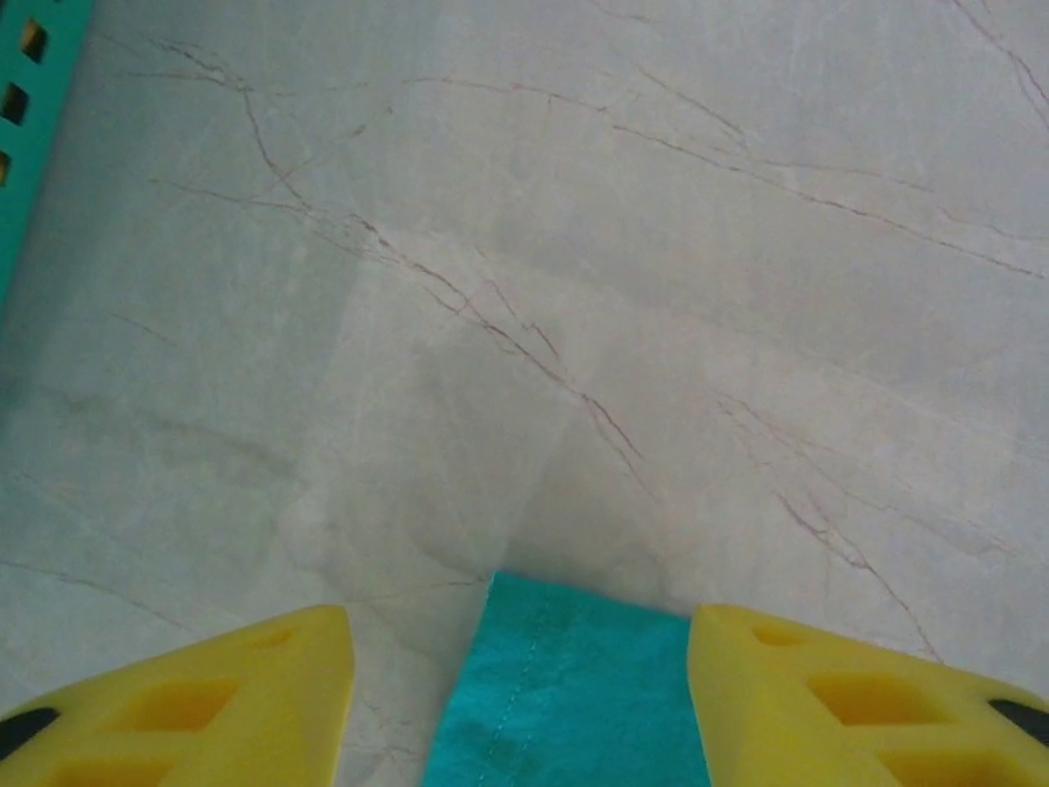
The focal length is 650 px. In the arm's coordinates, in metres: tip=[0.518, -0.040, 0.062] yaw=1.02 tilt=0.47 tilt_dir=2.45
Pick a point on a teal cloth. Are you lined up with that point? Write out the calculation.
Teal cloth: at (569, 696)
Going straight down, the gripper lands at: (506, 573)
Offset right in the image ≈ 0.012 m
Offset up in the image ≈ -0.024 m
Image right, in the arm's axes = (cos(yaw), sin(yaw)) = (cos(1.02), sin(1.02)) = (0.523, 0.852)
Image up, in the arm's axes = (-sin(yaw), cos(yaw)) = (-0.852, 0.523)
Move = offset right × image right + offset up × image up = 0.012 × (0.523, 0.852) + (-0.024) × (-0.852, 0.523) = (0.027, -0.002) m
New position = tip + move = (0.518, -0.040) + (0.027, -0.002) = (0.545, -0.042) m
Length of the move = √(0.027² + (-0.002)²) = 0.027 m
Lined up (within 0.02 m)? 0.027 ≥ 0.02, so no
